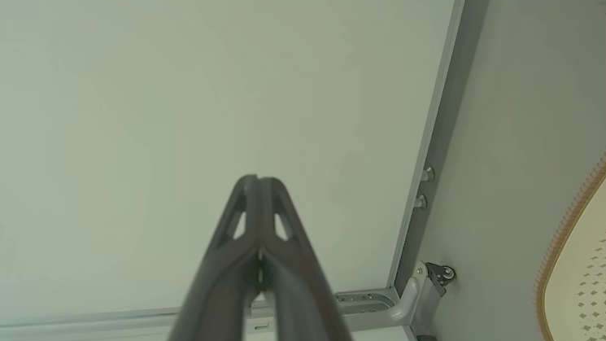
The distance from the camera to the surface at x=45, y=281 is 94.6 centimeters.
In this photo, of the surface at x=547, y=282 and the surface at x=304, y=111, the one closer to the camera is the surface at x=547, y=282.
In this image, the depth of the surface at x=285, y=16 is roughly 69.7 centimeters.
The vector from the surface at x=177, y=282 to the surface at x=304, y=111 has a length of 57.1 centimeters.
The straight-line distance between the surface at x=451, y=67 and the surface at x=466, y=185 is 25.0 centimeters.
From the viewpoint of this photo, the surface at x=451, y=67 is 83.9 centimeters away.
